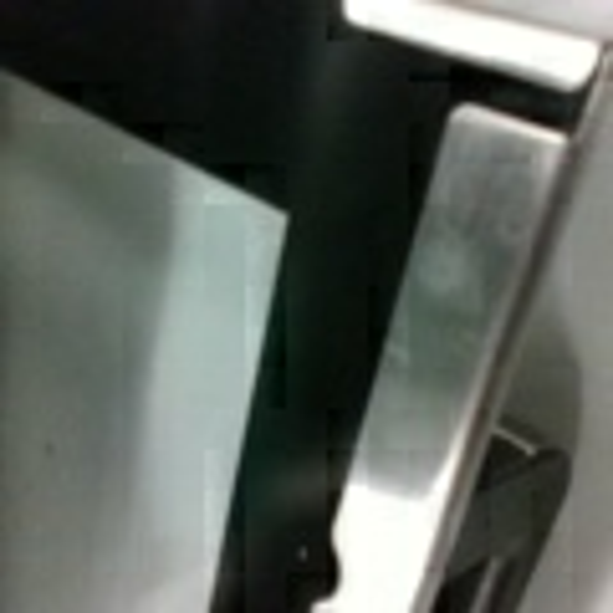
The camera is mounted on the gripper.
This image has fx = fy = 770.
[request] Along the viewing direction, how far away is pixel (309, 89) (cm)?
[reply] 8.0 centimetres
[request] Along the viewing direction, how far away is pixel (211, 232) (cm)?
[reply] 15.9 centimetres
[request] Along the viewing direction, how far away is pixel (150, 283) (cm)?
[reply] 17.3 centimetres
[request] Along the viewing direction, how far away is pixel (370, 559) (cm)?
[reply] 8.7 centimetres
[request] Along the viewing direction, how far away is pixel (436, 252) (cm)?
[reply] 7.3 centimetres
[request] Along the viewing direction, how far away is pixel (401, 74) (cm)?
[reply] 7.2 centimetres
